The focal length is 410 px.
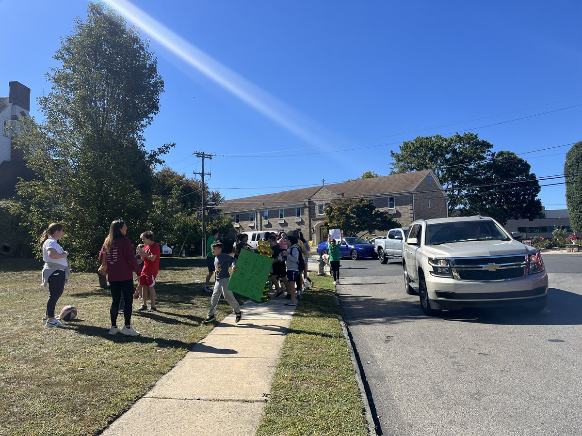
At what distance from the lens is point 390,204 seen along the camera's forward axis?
4425 centimetres

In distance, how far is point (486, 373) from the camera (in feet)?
15.3

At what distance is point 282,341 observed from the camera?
20.1 ft

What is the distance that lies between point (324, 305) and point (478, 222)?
12.5 ft

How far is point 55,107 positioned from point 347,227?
29.1 metres

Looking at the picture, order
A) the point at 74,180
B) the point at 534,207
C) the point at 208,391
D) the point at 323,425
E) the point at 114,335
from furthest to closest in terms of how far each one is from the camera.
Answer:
the point at 534,207
the point at 74,180
the point at 114,335
the point at 208,391
the point at 323,425

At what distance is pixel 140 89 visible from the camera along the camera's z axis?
44.2ft

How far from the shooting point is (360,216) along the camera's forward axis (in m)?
38.1

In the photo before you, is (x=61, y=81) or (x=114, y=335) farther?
(x=61, y=81)

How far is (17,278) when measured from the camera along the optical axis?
15.5 m

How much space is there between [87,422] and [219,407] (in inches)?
43.6

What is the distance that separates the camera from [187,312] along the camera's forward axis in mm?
8422

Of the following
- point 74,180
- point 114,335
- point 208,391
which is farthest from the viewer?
point 74,180

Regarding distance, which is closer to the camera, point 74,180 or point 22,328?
point 22,328

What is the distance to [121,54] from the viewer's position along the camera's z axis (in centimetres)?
1287

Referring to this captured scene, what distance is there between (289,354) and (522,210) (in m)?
60.5

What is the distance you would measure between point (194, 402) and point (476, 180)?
57.6 meters

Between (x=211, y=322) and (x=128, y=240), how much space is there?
2.12 metres

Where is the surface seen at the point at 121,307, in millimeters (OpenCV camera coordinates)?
(-3469, 1831, 8422)

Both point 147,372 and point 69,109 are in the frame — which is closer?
point 147,372

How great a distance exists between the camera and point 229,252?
116 feet

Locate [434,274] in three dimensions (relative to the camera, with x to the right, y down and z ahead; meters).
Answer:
(2.56, 1.02, 7.33)

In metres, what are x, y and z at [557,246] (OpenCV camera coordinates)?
(18.94, 2.05, 29.30)
